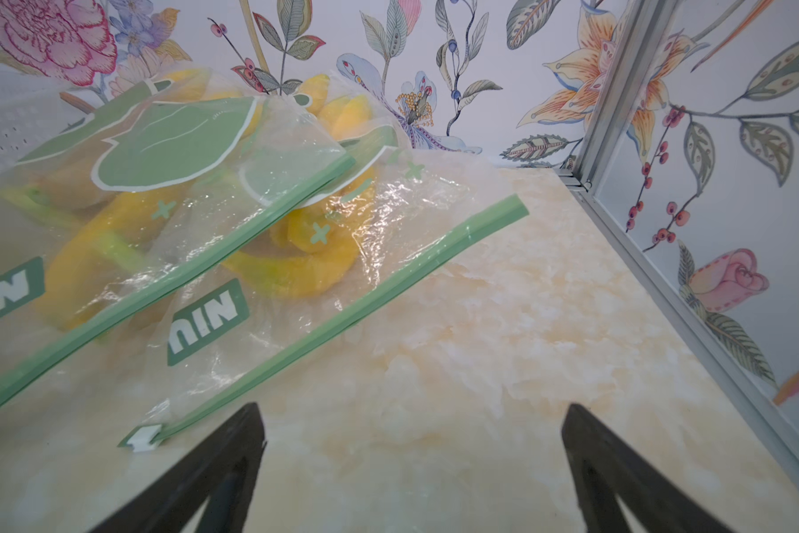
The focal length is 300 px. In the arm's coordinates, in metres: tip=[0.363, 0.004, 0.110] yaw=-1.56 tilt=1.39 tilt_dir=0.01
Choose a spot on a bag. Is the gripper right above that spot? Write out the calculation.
Bag: pixel (138, 198)
Where the gripper would land: (412, 522)
Gap right in the picture ≈ -0.177 m
Gap up in the picture ≈ 0.121 m
Picture right, in the arm's axes = (cos(yaw), sin(yaw)) = (cos(-1.56), sin(-1.56)) = (0.011, -1.000)
Picture up, in the arm's axes = (-sin(yaw), cos(yaw)) = (1.000, 0.011)
Move = gap right * picture right + gap up * picture up = -0.177 * (0.011, -1.000) + 0.121 * (1.000, 0.011) = (0.119, 0.178) m
Goal = tip + move = (0.363, 0.004) + (0.119, 0.178) = (0.482, 0.182) m
Length of the move = sqrt(0.119^2 + 0.178^2) = 0.214 m
Lined up (within 0.02 m)? 0.214 >= 0.02, so no
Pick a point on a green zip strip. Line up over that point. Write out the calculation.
Green zip strip: pixel (134, 302)
Where the gripper would land: (412, 522)
Gap right in the picture ≈ -0.139 m
Gap up in the picture ≈ 0.058 m
Picture right, in the arm's axes = (cos(yaw), sin(yaw)) = (cos(-1.56), sin(-1.56)) = (0.011, -1.000)
Picture up, in the arm's axes = (-sin(yaw), cos(yaw)) = (1.000, 0.011)
Move = gap right * picture right + gap up * picture up = -0.139 * (0.011, -1.000) + 0.058 * (1.000, 0.011) = (0.056, 0.140) m
Goal = tip + move = (0.363, 0.004) + (0.056, 0.140) = (0.419, 0.144) m
Length of the move = sqrt(0.056^2 + 0.140^2) = 0.151 m
Lined up before the move (within 0.02 m)? 0.151 >= 0.02, so no
